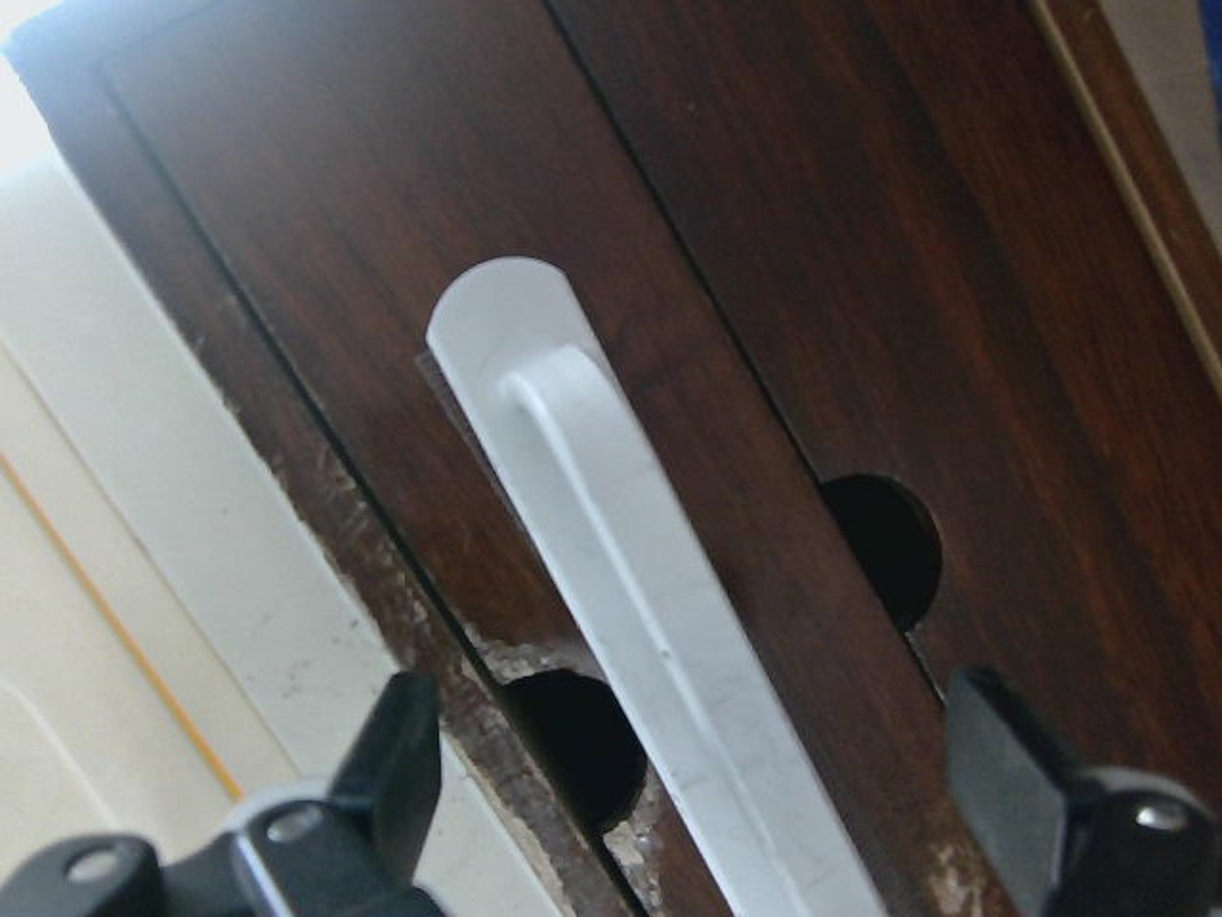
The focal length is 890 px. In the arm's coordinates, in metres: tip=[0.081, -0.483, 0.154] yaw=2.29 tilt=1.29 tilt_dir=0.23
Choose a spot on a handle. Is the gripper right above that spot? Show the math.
Handle: pixel (611, 554)
Where the gripper would land: (690, 671)
Offset right in the picture ~ -0.022 m
Offset up in the picture ~ 0.018 m
Picture right, in the arm's axes = (cos(yaw), sin(yaw)) = (cos(2.29), sin(2.29)) = (-0.659, 0.752)
Picture up, in the arm's axes = (-sin(yaw), cos(yaw)) = (-0.752, -0.659)
Move = offset right * picture right + offset up * picture up = -0.022 * (-0.659, 0.752) + 0.018 * (-0.752, -0.659) = (0.001, -0.028) m
New position = tip + move = (0.081, -0.483) + (0.001, -0.028) = (0.082, -0.511) m
Length of the move = sqrt(0.001**2 + (-0.028)**2) = 0.028 m
Lined up (within 0.02 m)? 0.028 >= 0.02, so no
